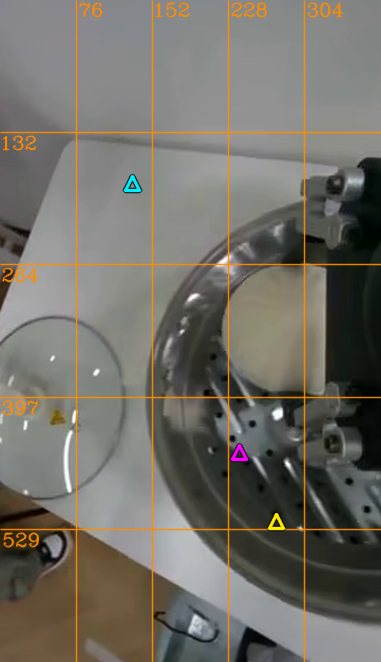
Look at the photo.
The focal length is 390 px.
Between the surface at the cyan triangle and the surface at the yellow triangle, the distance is 53.5 centimetres.
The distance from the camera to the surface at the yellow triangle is 32.8 centimetres.
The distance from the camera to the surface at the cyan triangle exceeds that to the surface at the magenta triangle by 28.8 centimetres.
